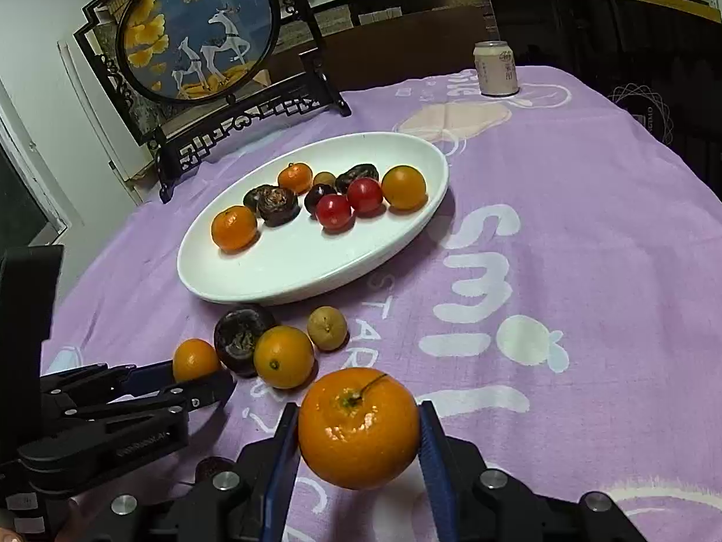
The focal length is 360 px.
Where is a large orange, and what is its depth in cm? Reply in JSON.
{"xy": [358, 418], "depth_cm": 10.7}
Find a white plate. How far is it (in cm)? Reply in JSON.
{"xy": [296, 260], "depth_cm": 28.3}
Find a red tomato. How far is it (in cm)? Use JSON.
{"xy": [332, 210], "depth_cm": 27.6}
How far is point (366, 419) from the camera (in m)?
0.107
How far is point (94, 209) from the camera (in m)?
1.144
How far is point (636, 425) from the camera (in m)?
0.127
